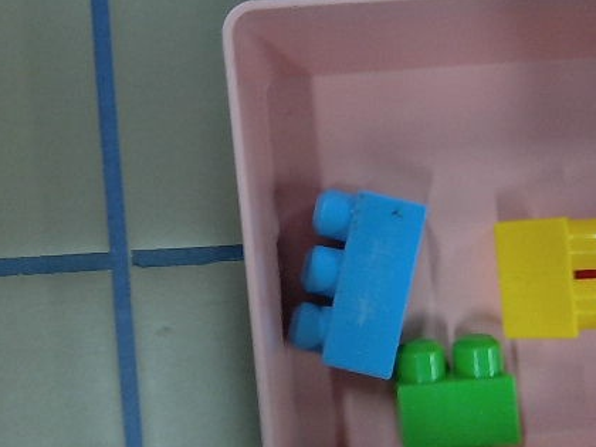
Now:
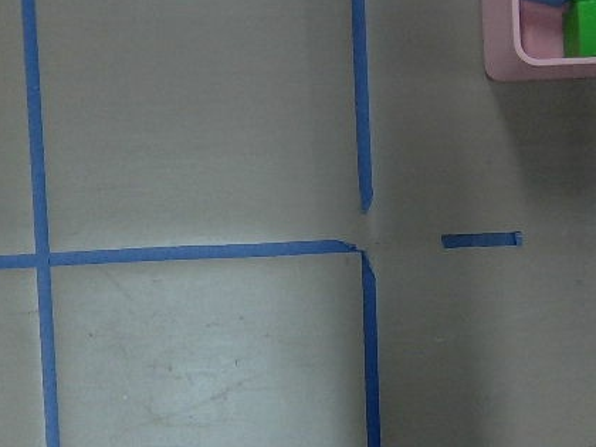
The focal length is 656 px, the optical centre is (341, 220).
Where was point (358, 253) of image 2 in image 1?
out of view
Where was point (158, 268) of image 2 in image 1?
out of view
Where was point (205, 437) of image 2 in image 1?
out of view
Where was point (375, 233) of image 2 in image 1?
out of view
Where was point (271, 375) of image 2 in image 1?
out of view
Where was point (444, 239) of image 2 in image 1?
out of view
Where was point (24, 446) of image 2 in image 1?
out of view
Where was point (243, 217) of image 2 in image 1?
out of view
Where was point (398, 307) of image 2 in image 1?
out of view
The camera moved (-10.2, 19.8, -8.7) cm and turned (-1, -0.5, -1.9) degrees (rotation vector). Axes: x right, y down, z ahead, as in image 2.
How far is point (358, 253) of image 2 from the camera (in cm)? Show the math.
Match in image 1: out of view, so can't triangulate
Estimated depth ≈ 49.0 cm
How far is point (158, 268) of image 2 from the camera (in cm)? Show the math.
Match in image 1: out of view, so can't triangulate
Estimated depth ≈ 48.6 cm
